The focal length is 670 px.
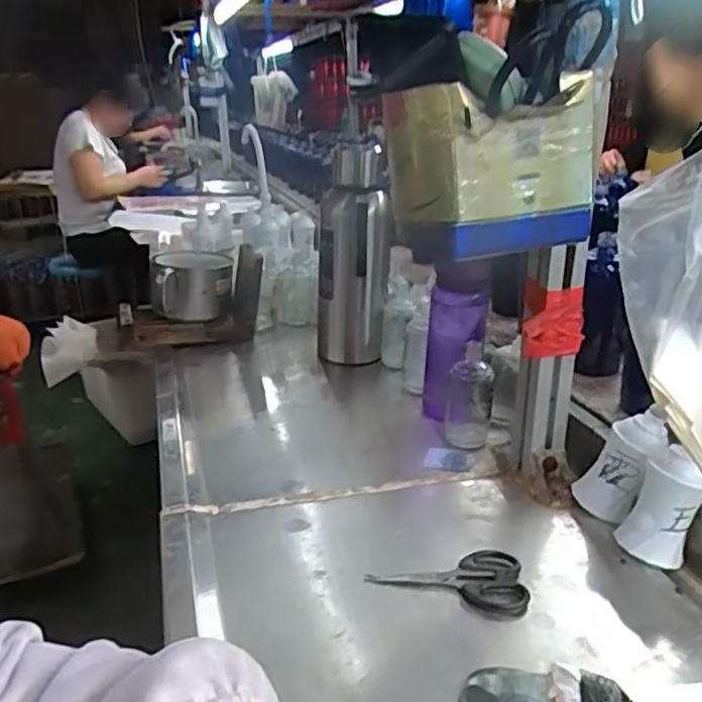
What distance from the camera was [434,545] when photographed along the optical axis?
0.609 meters

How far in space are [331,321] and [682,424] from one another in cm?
64.7

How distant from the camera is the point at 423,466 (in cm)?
74.8

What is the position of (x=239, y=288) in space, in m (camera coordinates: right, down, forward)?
(-0.186, -0.104, 1.115)

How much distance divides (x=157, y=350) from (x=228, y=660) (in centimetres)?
86.7

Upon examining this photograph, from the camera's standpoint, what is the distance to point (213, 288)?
1064mm

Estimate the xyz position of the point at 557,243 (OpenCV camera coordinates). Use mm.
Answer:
(187, -97, 604)

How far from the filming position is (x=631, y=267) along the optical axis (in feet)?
1.427

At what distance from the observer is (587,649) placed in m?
0.500

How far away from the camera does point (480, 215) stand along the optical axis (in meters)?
0.551

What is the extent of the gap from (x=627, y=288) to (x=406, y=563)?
30.2 cm

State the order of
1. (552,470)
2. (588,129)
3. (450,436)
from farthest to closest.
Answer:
(450,436) → (552,470) → (588,129)

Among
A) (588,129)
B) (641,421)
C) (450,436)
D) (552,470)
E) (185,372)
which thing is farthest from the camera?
(185,372)

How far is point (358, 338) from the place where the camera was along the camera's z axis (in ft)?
3.335

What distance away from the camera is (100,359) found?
1884mm

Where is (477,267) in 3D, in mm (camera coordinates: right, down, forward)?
(150, -99, 793)

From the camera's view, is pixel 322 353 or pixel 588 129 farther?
pixel 322 353

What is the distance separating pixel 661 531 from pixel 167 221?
1809 millimetres

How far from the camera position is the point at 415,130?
56.0 cm

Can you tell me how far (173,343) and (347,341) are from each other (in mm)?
281

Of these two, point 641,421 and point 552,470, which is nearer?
point 641,421

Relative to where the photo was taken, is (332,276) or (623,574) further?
(332,276)

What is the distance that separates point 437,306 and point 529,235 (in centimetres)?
25.4
